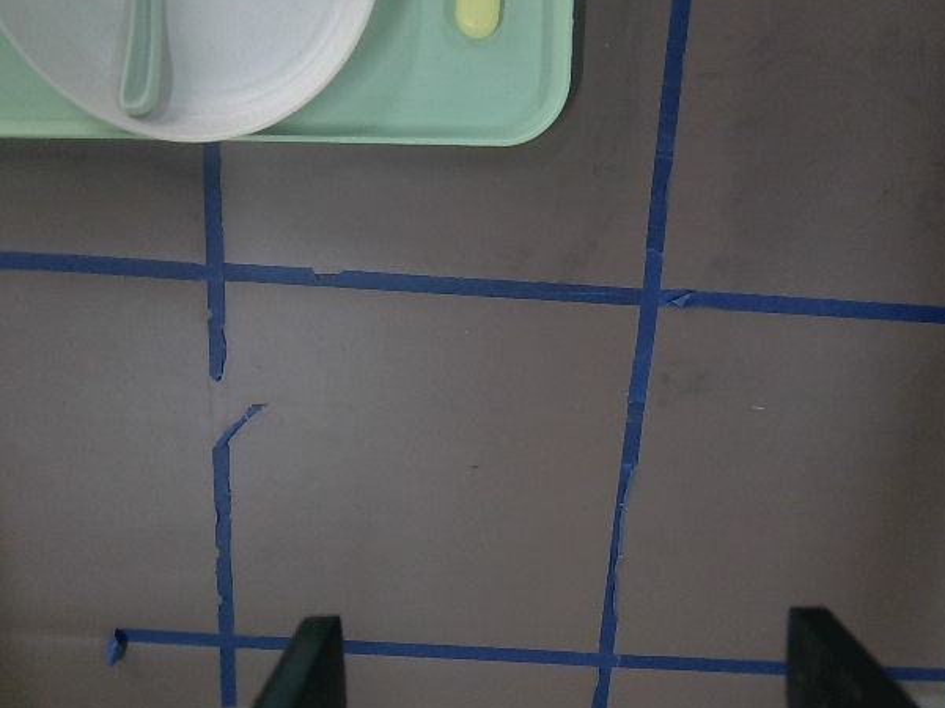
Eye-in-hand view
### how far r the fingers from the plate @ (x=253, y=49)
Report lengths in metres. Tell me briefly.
I estimate 0.341 metres.

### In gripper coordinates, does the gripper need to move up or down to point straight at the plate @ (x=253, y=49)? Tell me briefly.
Go up.

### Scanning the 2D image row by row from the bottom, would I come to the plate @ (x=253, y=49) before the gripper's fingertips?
No.

